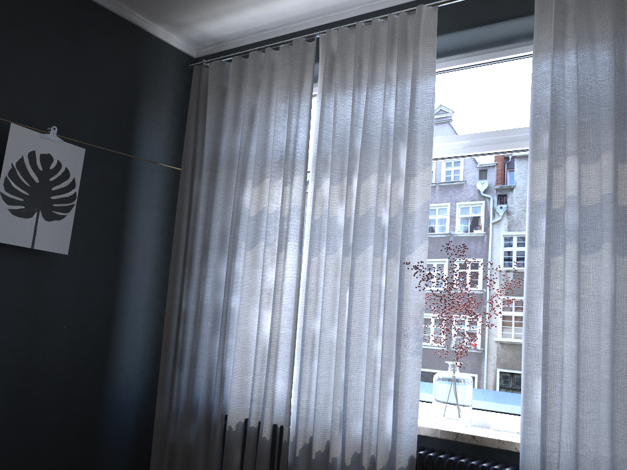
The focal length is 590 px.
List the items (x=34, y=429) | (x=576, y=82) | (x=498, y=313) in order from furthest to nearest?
(x=34, y=429) → (x=498, y=313) → (x=576, y=82)

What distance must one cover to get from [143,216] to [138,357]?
2.77 ft

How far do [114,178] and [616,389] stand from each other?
2.74 metres

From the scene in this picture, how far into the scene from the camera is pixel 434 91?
2.74 meters

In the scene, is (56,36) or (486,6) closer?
(486,6)

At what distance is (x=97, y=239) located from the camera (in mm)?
3319

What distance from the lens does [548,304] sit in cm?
224

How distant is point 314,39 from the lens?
11.2ft

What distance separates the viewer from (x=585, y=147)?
2261 millimetres

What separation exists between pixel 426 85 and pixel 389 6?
0.66m

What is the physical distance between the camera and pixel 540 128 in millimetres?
2409

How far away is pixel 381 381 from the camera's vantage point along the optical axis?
8.41 feet

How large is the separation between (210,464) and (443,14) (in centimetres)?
259

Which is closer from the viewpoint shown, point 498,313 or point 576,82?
point 576,82

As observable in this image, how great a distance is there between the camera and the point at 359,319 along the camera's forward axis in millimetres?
2714

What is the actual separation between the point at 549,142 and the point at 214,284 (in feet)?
6.14

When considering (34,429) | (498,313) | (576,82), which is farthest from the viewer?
(34,429)

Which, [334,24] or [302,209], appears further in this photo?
[334,24]

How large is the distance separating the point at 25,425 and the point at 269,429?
1216 millimetres

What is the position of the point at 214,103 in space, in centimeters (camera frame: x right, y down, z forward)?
(-59, -78, 352)

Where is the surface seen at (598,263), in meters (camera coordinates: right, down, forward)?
(1.06, 0.11, 2.18)

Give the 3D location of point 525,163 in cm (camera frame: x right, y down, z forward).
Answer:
(101, -34, 282)

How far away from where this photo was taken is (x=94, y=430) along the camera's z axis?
3268mm
